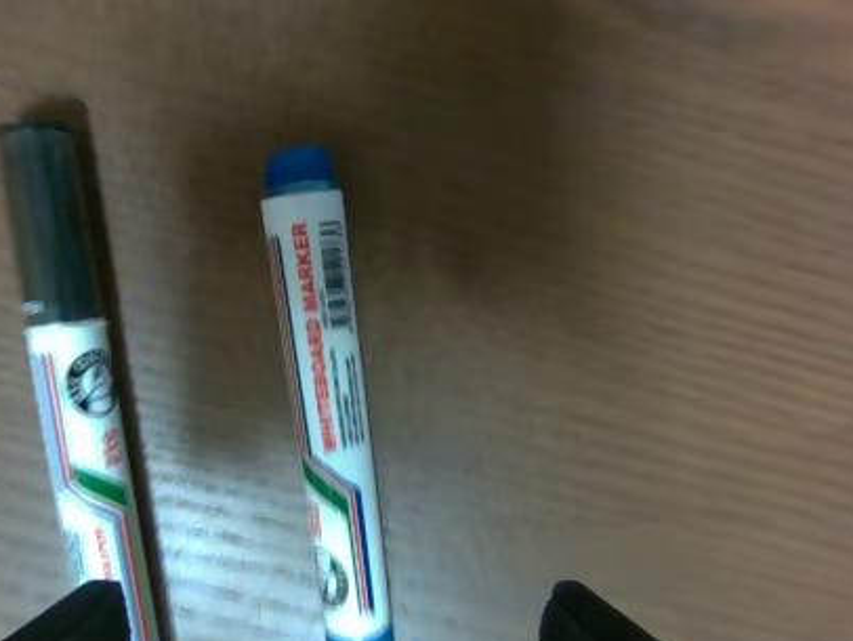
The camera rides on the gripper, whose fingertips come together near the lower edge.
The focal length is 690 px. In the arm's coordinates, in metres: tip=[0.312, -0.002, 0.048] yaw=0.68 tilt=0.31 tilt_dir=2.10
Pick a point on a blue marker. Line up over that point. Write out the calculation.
Blue marker: pixel (328, 419)
Spot straight below the gripper: (313, 510)
Offset right in the image ≈ 0.003 m
Offset up in the image ≈ 0.020 m
Image right, in the arm's axes = (cos(yaw), sin(yaw)) = (cos(0.68), sin(0.68)) = (0.778, 0.629)
Image up, in the arm's axes = (-sin(yaw), cos(yaw)) = (-0.629, 0.778)
Move = offset right · image right + offset up · image up = 0.003 · (0.778, 0.629) + 0.020 · (-0.629, 0.778) = (-0.010, 0.017) m
Goal = tip + move = (0.312, -0.002) + (-0.010, 0.017) = (0.302, 0.015) m
Length of the move = √((-0.010)² + 0.017²) = 0.01972 m
Lined up already (within 0.02 m)? 0.01972 < 0.02, so yes
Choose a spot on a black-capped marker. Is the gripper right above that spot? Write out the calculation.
Black-capped marker: pixel (80, 438)
Spot straight below the gripper: (313, 510)
Offset right in the image ≈ -0.046 m
Offset up in the image ≈ 0.015 m
Image right, in the arm's axes = (cos(yaw), sin(yaw)) = (cos(0.68), sin(0.68)) = (0.778, 0.629)
Image up, in the arm's axes = (-sin(yaw), cos(yaw)) = (-0.629, 0.778)
Move = offset right · image right + offset up · image up = -0.046 · (0.778, 0.629) + 0.015 · (-0.629, 0.778) = (-0.045, -0.017) m
Goal = tip + move = (0.312, -0.002) + (-0.045, -0.017) = (0.267, -0.019) m
Length of the move = √((-0.045)² + (-0.017)²) = 0.048 m
Lined up (within 0.02 m)? 0.048 ≥ 0.02, so no
